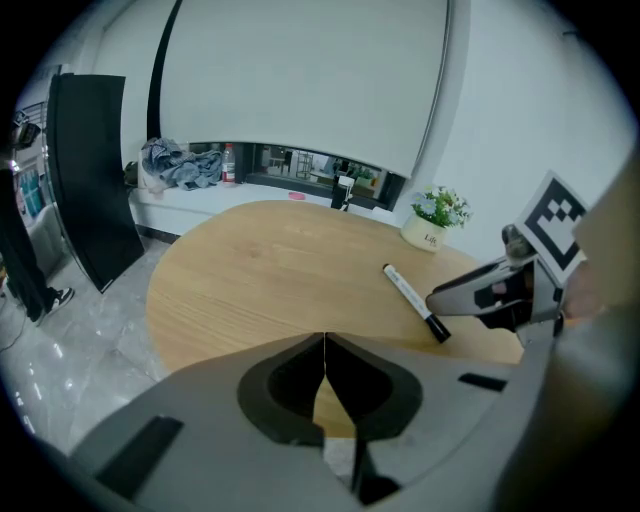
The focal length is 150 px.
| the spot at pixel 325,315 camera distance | 16cm |
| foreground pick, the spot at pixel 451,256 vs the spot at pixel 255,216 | the spot at pixel 255,216 |
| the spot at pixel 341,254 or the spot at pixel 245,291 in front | the spot at pixel 245,291 |
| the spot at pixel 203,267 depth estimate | 17cm |
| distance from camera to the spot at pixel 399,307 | 19cm |
